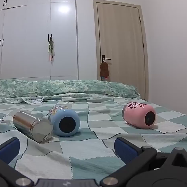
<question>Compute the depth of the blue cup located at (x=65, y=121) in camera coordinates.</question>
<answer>38.7 centimeters</answer>
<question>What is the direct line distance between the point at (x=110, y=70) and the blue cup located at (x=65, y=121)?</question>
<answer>211.1 centimeters</answer>
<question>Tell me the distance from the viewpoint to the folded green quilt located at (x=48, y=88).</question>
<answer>115.0 centimeters</answer>
